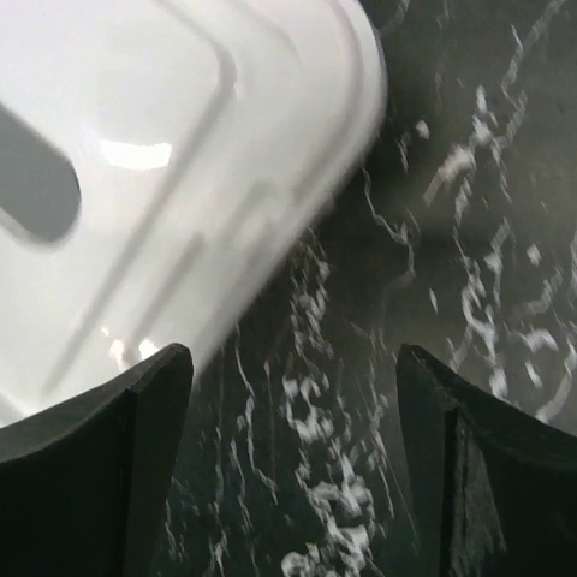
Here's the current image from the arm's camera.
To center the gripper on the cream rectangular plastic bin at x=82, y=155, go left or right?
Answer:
Left
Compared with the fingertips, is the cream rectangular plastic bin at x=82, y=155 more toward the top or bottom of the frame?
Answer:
Top
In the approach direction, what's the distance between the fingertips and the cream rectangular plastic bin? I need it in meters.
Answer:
0.060 m
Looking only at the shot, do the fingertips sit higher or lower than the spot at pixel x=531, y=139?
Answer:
Lower
